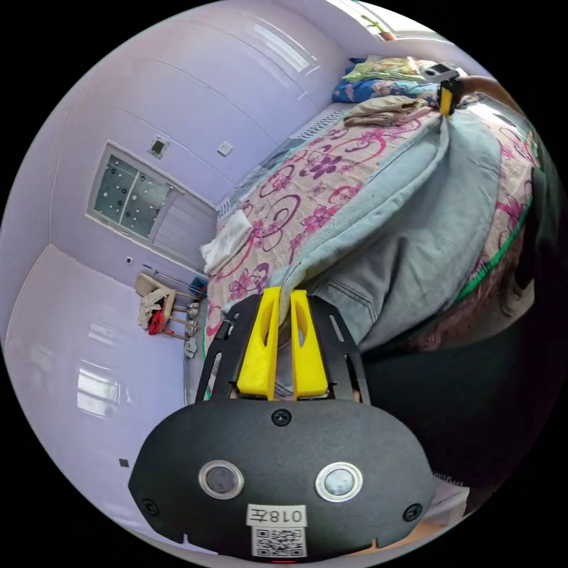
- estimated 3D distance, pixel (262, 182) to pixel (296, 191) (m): 0.6
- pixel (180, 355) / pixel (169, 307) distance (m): 0.9
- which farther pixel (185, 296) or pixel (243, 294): pixel (185, 296)
